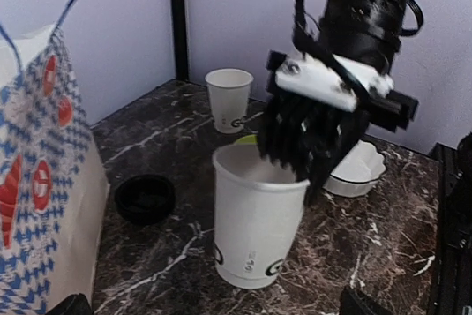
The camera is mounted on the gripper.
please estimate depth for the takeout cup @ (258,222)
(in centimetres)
I'd say 21.9 cm.
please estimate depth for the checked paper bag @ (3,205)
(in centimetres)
I'd say 17.7 cm.
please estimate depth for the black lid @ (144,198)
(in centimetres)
I'd say 44.5 cm.
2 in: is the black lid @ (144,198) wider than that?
Yes.
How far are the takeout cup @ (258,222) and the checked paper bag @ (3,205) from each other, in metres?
The distance is about 0.187 m.
